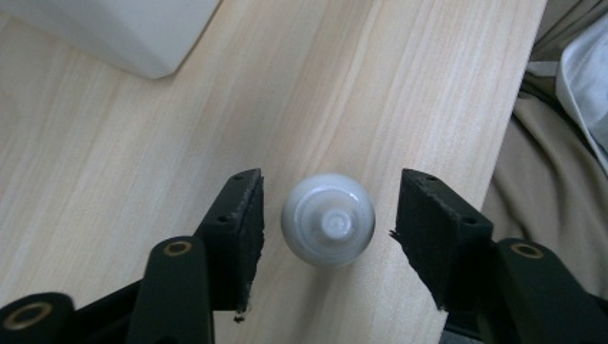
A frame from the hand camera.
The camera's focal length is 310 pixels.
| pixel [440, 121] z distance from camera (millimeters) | 154 |
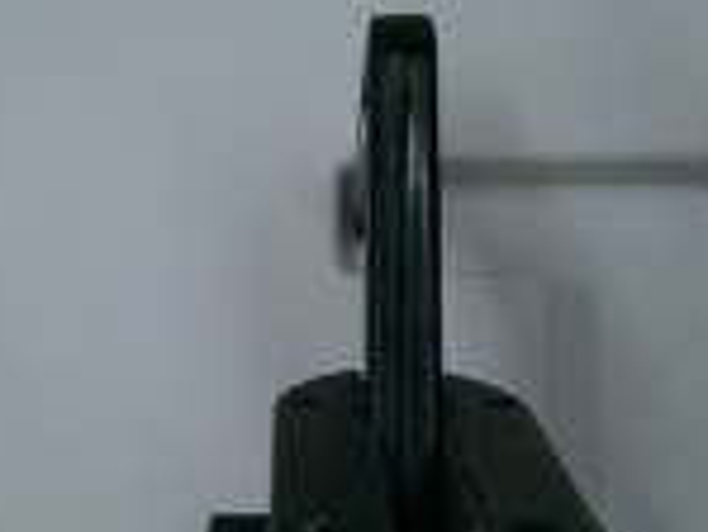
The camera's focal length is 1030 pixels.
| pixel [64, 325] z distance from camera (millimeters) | 140 |
